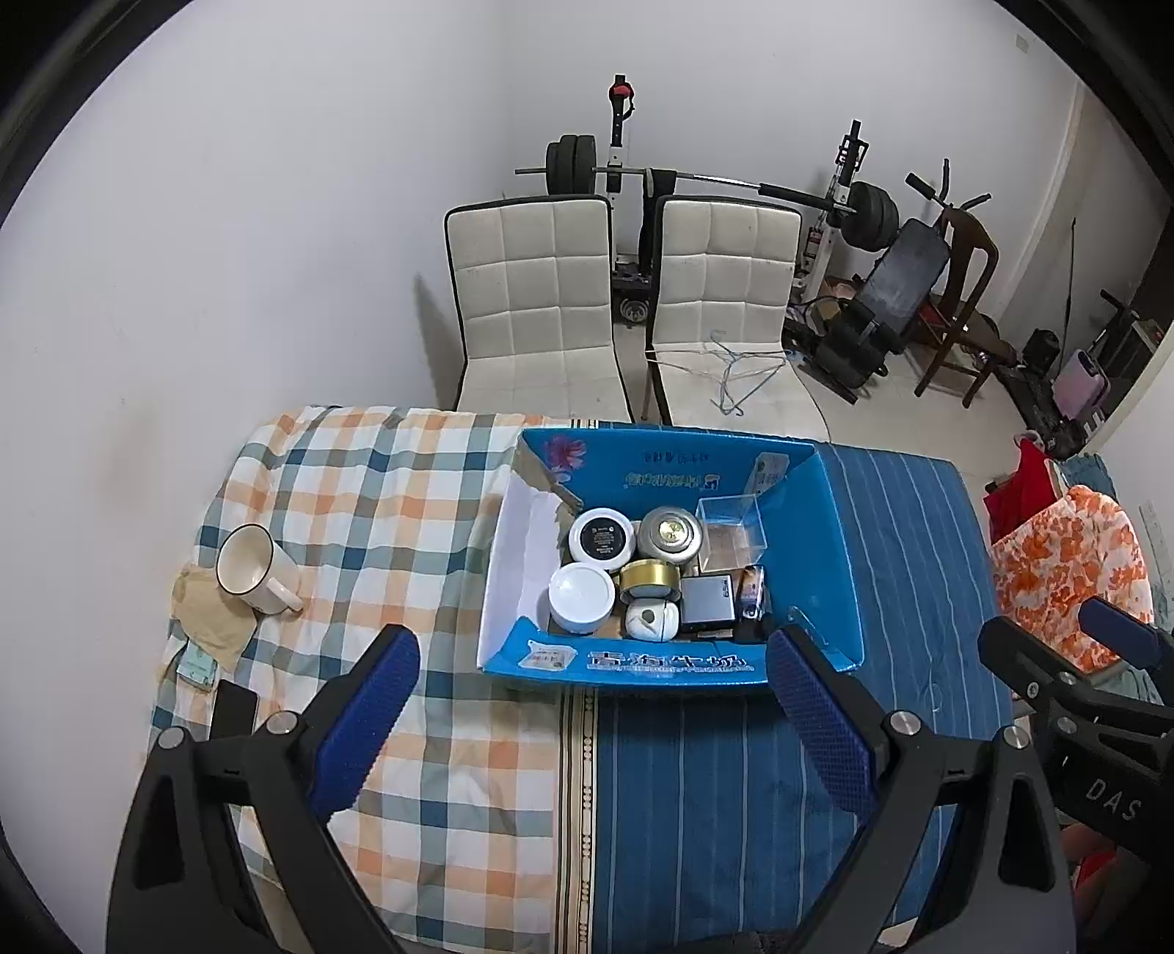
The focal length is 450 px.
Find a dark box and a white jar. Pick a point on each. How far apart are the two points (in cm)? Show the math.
Dark box: at (706, 599), depth ≈ 45.3 cm
White jar: at (582, 596), depth ≈ 44.6 cm
Offset in the image plane ≈ 13.0 cm
Depth offset = 45.3 − 44.6 = 0.7 cm
Total distance = √(offset in the image plane² + depth offset²) = √(13.0² + 0.7²) = 13.0 cm
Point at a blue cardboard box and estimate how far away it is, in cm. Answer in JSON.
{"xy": [830, 529], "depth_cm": 41.6}
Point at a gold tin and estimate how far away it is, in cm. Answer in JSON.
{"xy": [648, 577], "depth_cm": 44.5}
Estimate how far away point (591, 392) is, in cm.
108.6
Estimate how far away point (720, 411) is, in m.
1.044
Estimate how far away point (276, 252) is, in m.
0.524
